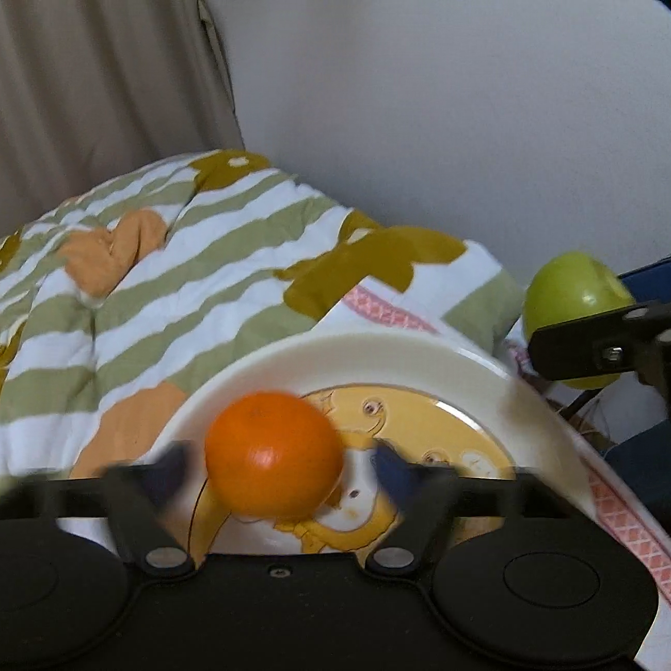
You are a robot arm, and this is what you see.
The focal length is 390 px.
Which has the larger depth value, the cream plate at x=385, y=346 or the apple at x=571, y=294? The cream plate.
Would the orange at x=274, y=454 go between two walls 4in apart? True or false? True.
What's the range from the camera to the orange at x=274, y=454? 13.4cm.
